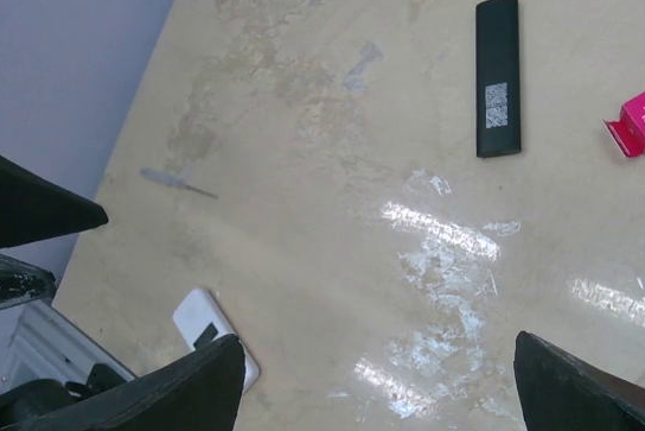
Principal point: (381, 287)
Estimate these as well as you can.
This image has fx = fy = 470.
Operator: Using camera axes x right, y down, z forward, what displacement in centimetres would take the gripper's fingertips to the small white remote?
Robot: (-20.3, 1.7, 37.4)
